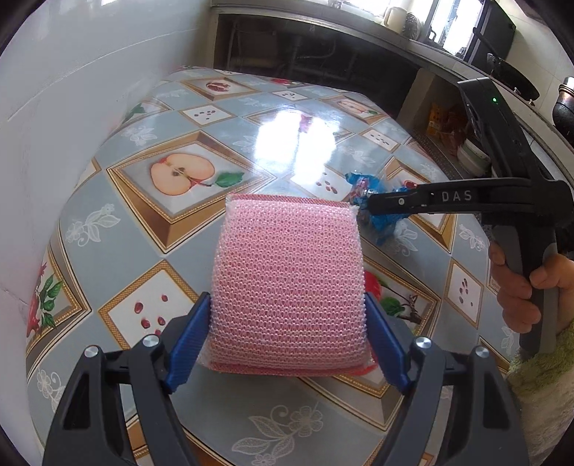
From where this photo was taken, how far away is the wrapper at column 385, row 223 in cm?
about 19.7 centimetres
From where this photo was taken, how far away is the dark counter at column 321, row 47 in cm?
about 97.2 centimetres
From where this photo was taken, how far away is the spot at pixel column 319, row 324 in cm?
about 9.6 centimetres
